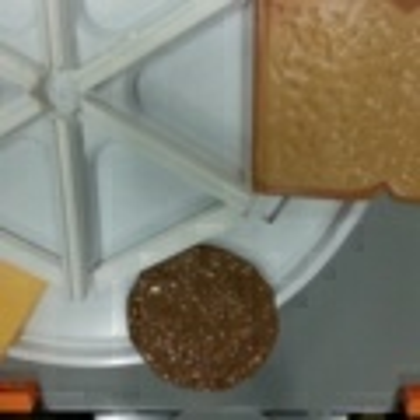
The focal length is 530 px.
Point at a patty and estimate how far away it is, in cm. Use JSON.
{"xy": [204, 320], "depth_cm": 25.4}
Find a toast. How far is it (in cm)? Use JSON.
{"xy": [337, 82], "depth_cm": 20.1}
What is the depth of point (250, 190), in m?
0.225
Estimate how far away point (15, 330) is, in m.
0.258
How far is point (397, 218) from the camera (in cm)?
32.0
